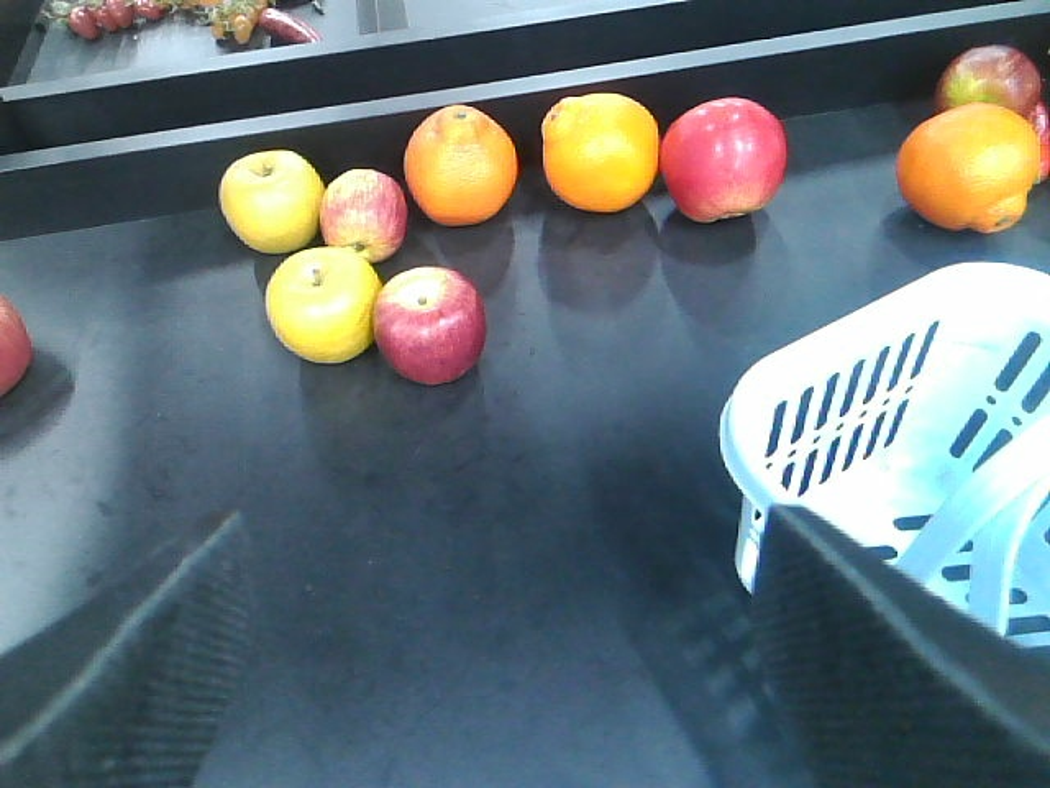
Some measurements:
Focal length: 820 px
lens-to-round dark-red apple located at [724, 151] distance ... 597 millimetres
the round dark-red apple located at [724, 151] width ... 93 millimetres
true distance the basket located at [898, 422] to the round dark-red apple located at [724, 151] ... 233 millimetres
